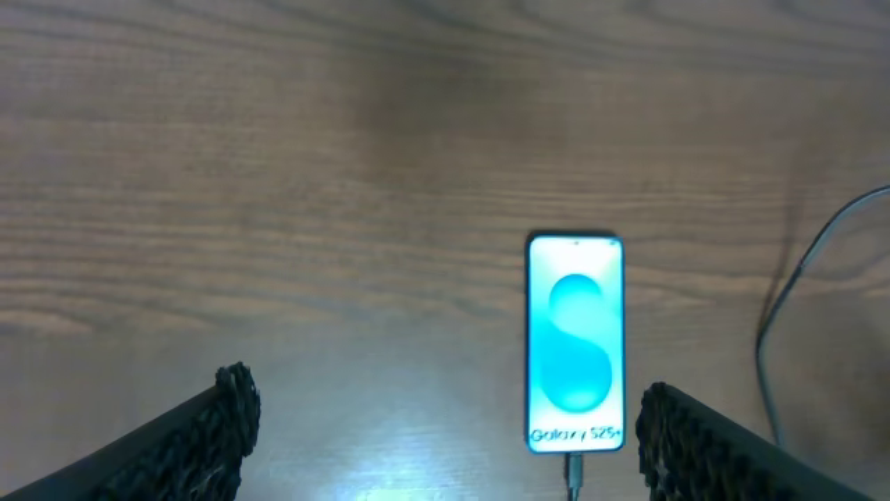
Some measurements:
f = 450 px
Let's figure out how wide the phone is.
The phone: about 7 cm.
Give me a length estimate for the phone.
About 16 cm.
